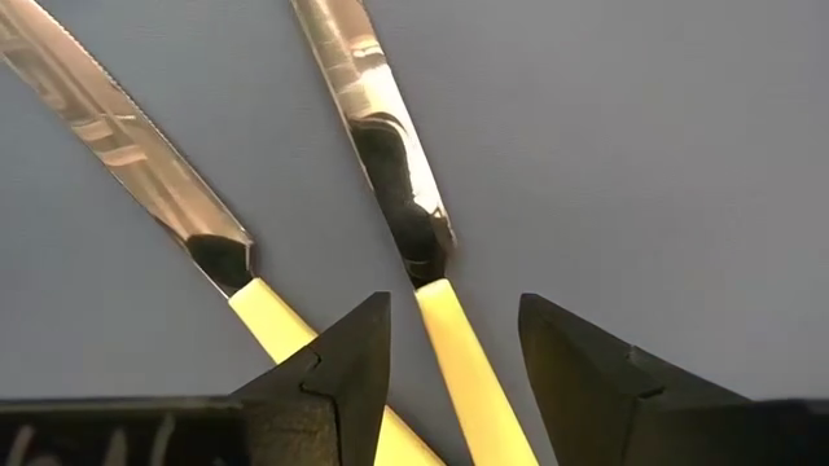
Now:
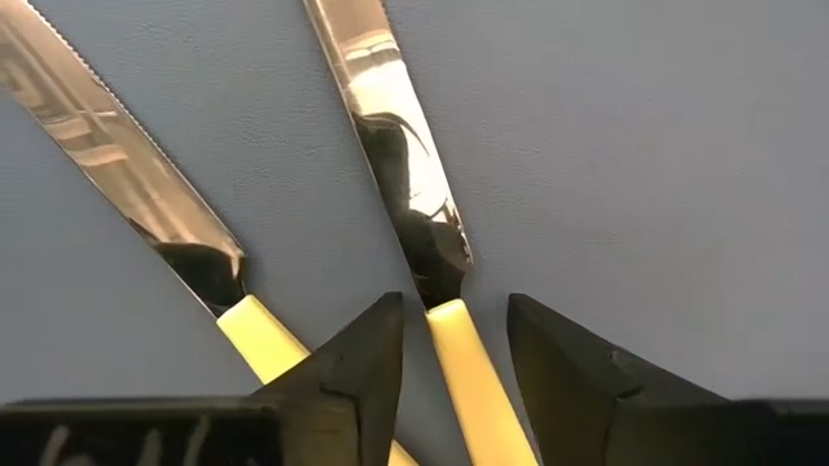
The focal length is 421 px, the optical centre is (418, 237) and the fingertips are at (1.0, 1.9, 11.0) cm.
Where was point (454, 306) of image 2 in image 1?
[441, 286]
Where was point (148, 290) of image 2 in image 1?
[169, 276]
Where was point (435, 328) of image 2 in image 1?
[425, 307]
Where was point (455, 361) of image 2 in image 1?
[444, 342]
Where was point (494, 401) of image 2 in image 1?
[487, 388]
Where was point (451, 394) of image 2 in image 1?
[444, 376]
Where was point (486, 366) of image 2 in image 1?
[475, 349]
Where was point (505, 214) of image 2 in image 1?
[488, 200]
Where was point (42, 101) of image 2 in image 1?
[66, 105]
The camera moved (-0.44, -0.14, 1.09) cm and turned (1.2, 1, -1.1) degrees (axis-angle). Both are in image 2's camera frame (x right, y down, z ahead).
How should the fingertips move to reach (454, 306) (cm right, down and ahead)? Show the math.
In image 1: (441, 286)
Lens distortion: small
With the camera's turn undone = (441, 286) rotated by (-1.2, -1, 1.1) degrees = (433, 295)
Shift in x = 433 - 454 = -21 px
Pixels from centre = 433 - 418 = 15 px
Depth = (focal length * move right - pixels from centre * move ahead) / shift = (421 * (-0.44) - 15 * 1.09) / (-21) = (-185.24 - 16.35) / (-21) = -201.59 / (-21) = 9.6 cm
Right of the camera = (x - centre x) * depth / focal length = (454 - 418) * 9.6 / 421 = 0.8 cm
Down from the camera = (y - centre y) * depth / focal length = (306 - 237) * 9.6 / 421 = 1.6 cm
Offset = (right, down, depth) - fingertips = (0.8, 1.6, 9.6) - (1.0, 1.9, 11.0) = (-0.2, -0.3, -1.4) cm
Between the fingers? yes
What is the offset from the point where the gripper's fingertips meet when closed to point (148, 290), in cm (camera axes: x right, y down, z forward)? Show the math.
In image 1: (169, 276)
Lens distortion: small
With the camera's turn undone = (169, 276) rotated by (-1.2, -1, 1.1) degrees = (158, 280)
Shift in x = 158 - 148 = 10 px
Pixels from centre = 158 - 418 = -260 px
Depth = (focal length * move right - pixels from centre * move ahead) / shift = (421 * (-0.44) - (-260) * 1.09) / 10 = (-185.24 - (-283.4)) / 10 = 98.16 / 10 = 9.8 cm
Right of the camera = (x - centre x) * depth / focal length = (148 - 418) * 9.8 / 421 = -6.3 cm
Down from the camera = (y - centre y) * depth / focal length = (290 - 237) * 9.8 / 421 = 1.2 cm
Offset = (right, down, depth) - fingertips = (-6.3, 1.2, 9.8) - (1.0, 1.9, 11.0) = (-7.3, -0.7, -1.2) cm
Between the fingers? no
